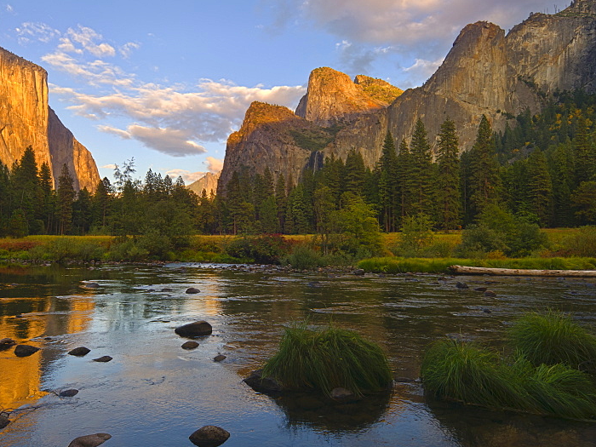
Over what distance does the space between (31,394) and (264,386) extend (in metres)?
4.72

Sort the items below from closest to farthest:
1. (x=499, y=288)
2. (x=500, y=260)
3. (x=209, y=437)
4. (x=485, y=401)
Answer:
(x=209, y=437)
(x=485, y=401)
(x=499, y=288)
(x=500, y=260)

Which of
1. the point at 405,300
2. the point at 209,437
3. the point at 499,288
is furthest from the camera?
the point at 499,288

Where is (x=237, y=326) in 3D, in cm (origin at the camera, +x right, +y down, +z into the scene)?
(-225, 379, 1598)

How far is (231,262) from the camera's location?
2041 inches

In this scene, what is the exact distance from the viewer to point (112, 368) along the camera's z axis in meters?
10.7

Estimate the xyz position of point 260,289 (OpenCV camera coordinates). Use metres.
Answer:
(-2.45, 4.12, 27.36)

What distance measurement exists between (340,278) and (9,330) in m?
24.6

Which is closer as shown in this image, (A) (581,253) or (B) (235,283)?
(B) (235,283)

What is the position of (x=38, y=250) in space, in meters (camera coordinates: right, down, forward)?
(-31.65, 3.34, 50.85)

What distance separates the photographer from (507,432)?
7.43 m

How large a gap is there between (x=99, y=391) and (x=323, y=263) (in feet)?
118

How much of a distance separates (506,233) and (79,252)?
49308 millimetres

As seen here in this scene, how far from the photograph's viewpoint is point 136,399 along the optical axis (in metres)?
8.58

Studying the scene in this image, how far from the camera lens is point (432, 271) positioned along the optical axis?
39400 mm

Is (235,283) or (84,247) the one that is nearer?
(235,283)

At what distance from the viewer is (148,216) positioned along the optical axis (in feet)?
180

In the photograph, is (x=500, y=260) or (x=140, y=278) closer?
(x=140, y=278)

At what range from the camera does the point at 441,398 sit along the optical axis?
29.5 feet

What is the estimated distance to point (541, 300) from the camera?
22.3 m

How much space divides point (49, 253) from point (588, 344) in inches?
2150

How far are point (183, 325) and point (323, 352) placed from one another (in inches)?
299

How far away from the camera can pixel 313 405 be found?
8.54 metres
